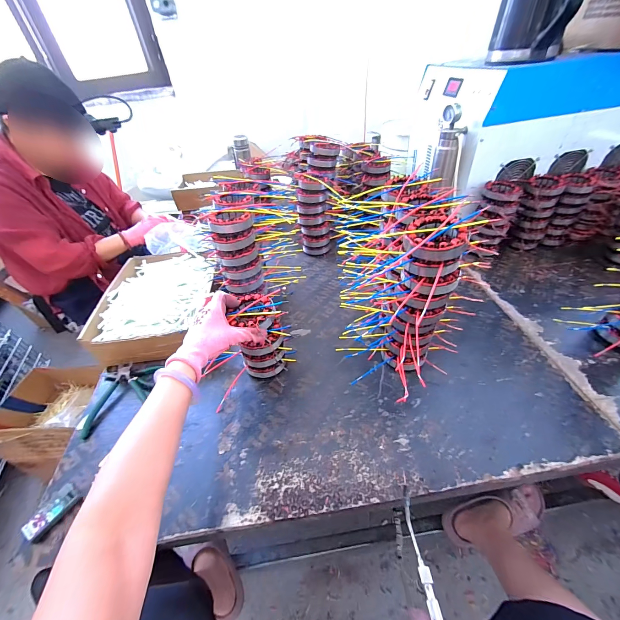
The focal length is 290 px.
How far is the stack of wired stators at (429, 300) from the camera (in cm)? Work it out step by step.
Edge pixels: (441, 211), (404, 370)
Actual size ≈ 28.1 cm
Size in pixels = sqrt((441 - 404)^2 + (370 - 211)^2) = 163 px
Depth = focal length * actual size / size in pixels = 290 * 28.1 / 163 = 50.0 cm
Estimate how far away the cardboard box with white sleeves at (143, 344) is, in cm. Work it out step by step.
Edge pixels: (132, 259), (132, 364)
Actual size ≈ 26.0 cm
Size in pixels = 364 - 259 = 105 px
Depth = focal length * actual size / size in pixels = 290 * 26.0 / 105 = 71.8 cm
